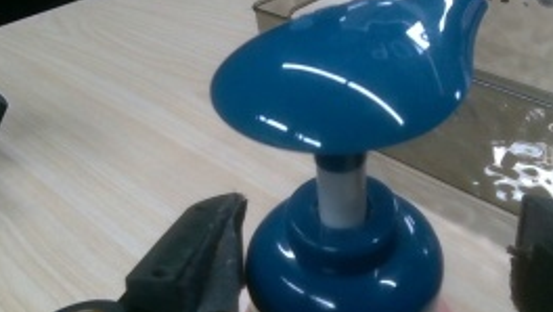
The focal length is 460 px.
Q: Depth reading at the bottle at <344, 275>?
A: Somewhere near 7.6 cm.
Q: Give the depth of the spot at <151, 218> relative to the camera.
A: That's 28.3 cm.
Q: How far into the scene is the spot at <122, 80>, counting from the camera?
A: About 42.3 cm from the camera.
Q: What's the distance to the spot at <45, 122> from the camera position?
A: Around 38.2 cm.
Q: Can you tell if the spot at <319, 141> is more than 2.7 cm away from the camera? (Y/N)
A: Y
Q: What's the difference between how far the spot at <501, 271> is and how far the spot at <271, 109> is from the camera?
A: Something like 16.0 cm.
